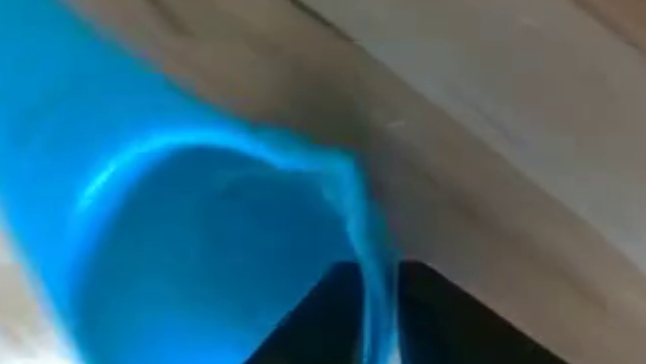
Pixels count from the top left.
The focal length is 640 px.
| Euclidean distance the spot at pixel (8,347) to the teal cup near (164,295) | 8.4 centimetres |
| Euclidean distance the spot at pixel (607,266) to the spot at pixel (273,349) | 6.3 centimetres |
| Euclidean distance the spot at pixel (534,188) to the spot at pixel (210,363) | 6.7 centimetres |
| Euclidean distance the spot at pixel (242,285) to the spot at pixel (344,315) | 4.2 centimetres |
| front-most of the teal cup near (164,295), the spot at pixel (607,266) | The spot at pixel (607,266) |
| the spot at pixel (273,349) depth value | 7.3 centimetres |
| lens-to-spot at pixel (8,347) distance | 18.2 centimetres |
